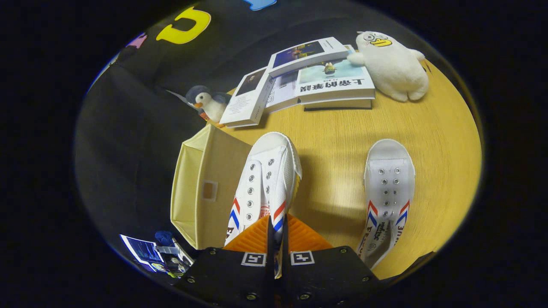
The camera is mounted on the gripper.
**Is the white canvas shoe at x=266, y=179 nearer to the camera than the small penguin toy at x=207, y=102, or the other way round? Reply in plain English.**
The white canvas shoe, I think.

**Can you estimate how far the cream storage box at x=201, y=188 is from point x=368, y=118? Reply in plain English.**
About 36.1 cm, straight-line.

**Estimate how far the white canvas shoe at x=266, y=179 lies from the wooden table at x=334, y=141 in the physical scene. Reply in plain English.**
They're about 20.1 cm apart.

**Depth of the cream storage box at x=201, y=188 from the viewer? Reply in plain English.**
The cream storage box at x=201, y=188 sits about 20.6 cm away.

**What's the depth of the wooden table at x=334, y=141 in this frame? Reply in plain English.**
28.1 cm from the camera.

**how far between the small penguin toy at x=207, y=102 and point x=265, y=120
Reply in plain English.**
Roughly 25.4 cm.

**From the viewpoint of this shot, is point x=211, y=133 under 50 cm away?**
Yes.

